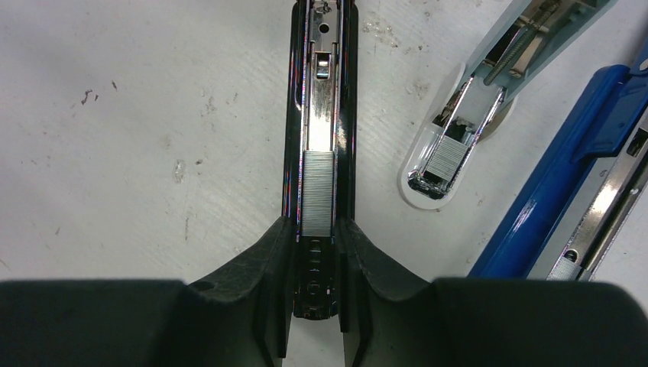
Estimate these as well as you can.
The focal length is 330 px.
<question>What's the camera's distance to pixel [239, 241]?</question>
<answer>Roughly 16.9 centimeters.</answer>
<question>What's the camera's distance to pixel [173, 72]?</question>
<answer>Roughly 16.8 centimeters.</answer>
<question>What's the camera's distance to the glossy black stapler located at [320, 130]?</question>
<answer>Roughly 14.2 centimeters.</answer>
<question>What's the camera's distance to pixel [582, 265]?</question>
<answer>Roughly 13.3 centimeters.</answer>
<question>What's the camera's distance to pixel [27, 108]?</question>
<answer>Roughly 17.2 centimeters.</answer>
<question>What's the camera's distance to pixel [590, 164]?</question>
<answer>Roughly 14.5 centimeters.</answer>
